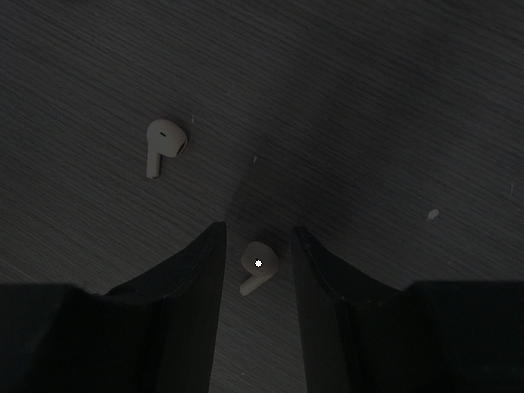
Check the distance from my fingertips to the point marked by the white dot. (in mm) 16mm
